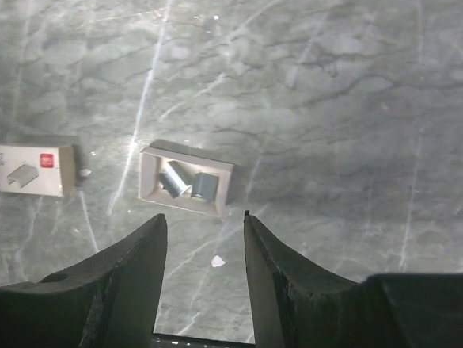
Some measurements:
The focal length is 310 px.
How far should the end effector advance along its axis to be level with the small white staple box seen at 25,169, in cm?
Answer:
4.5 cm.
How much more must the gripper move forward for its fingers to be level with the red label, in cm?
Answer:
4.6 cm.
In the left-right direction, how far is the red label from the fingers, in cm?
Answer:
9.6 cm to the left.
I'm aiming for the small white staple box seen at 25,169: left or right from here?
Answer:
Left.
